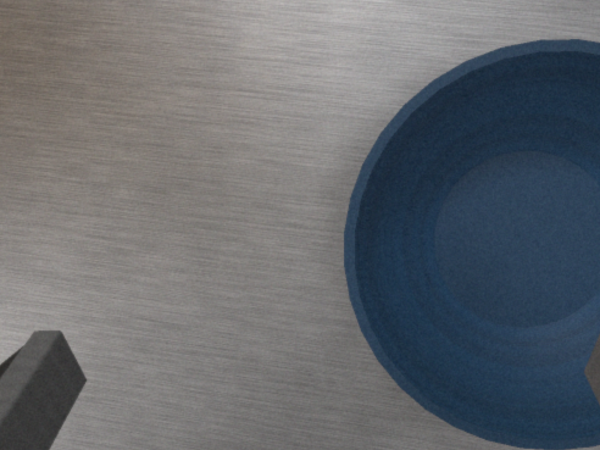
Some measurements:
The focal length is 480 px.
In this image, how far are the gripper's fingertips from the bowl at pixel (550, 235)?
Approx. 3.9 inches.
In this image, how far are the gripper's fingertips from the point at (114, 370)?
Approx. 5.3 inches.
